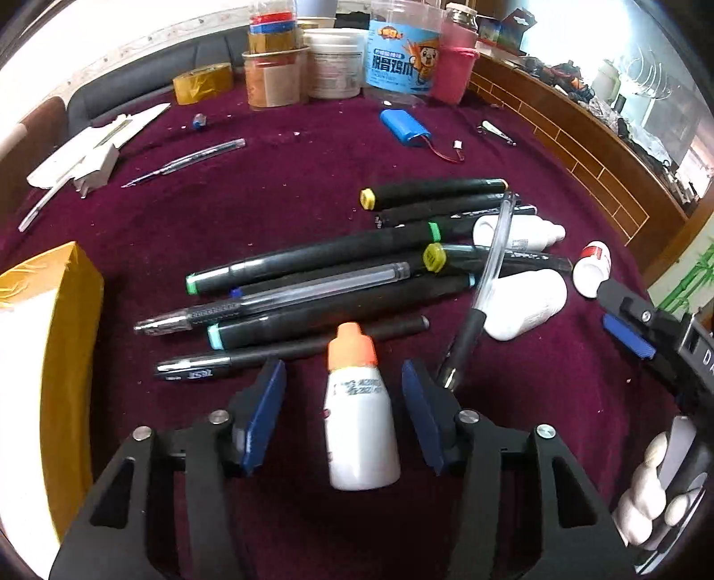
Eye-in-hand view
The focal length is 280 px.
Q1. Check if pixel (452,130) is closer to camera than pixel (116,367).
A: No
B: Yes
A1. A

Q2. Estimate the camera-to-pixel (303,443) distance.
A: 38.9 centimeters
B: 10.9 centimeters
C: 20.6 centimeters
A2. B

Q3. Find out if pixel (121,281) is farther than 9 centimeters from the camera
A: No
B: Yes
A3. B

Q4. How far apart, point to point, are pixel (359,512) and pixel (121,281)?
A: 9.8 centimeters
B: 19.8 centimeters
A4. B

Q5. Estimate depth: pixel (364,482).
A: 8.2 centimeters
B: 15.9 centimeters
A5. A

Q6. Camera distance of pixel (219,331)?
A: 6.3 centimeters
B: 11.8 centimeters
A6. B

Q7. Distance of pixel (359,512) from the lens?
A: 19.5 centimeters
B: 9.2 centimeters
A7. B

